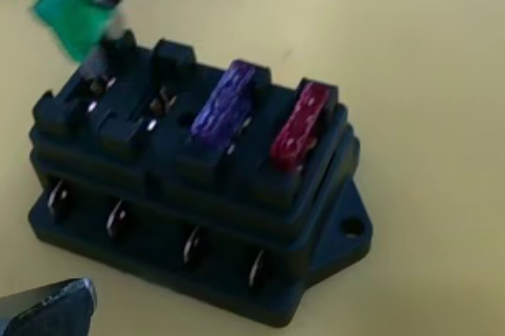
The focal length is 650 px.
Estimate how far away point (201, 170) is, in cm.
12.2
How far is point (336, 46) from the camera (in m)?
0.183
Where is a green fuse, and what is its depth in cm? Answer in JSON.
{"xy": [66, 7], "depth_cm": 10.7}
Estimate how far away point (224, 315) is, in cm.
14.3
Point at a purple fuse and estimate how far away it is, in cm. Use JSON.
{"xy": [227, 109], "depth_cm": 12.5}
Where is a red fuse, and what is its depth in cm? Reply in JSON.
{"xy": [293, 144], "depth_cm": 12.1}
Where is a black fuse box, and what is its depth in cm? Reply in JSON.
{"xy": [239, 233], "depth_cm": 12.9}
